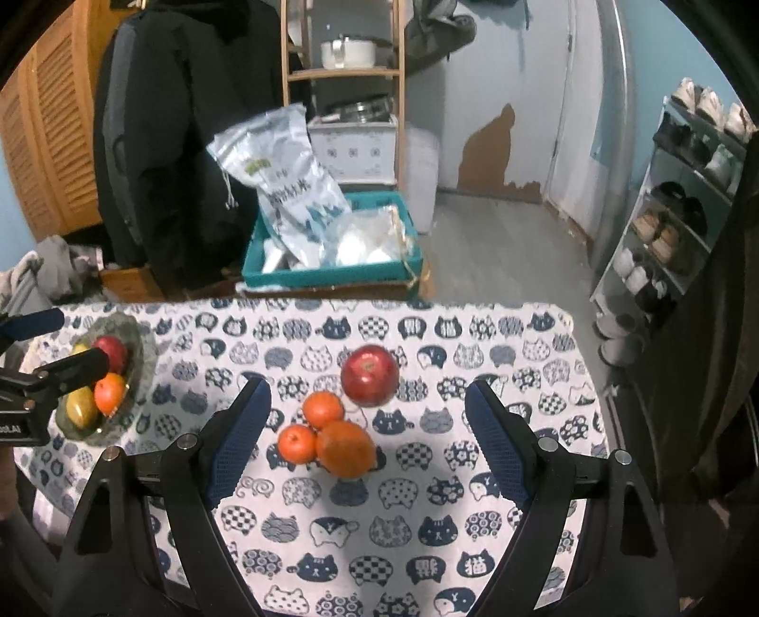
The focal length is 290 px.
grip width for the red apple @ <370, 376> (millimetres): 64
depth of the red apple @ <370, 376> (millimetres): 308
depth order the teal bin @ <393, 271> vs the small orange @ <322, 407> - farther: teal bin
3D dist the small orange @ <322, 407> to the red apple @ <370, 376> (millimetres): 62
